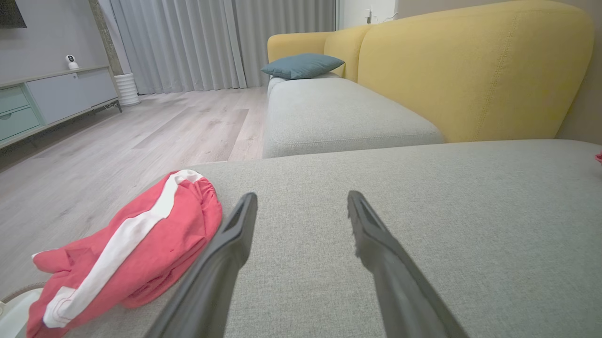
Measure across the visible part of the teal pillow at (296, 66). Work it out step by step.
Physical size ~ 64.3 cm
Edges: (261, 69), (343, 63)
Apparent size = sqrt((343 - 261)**2 + (69 - 63)**2) = 82 px
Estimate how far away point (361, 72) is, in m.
1.485
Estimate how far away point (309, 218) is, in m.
0.304
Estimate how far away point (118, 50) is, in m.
2.965
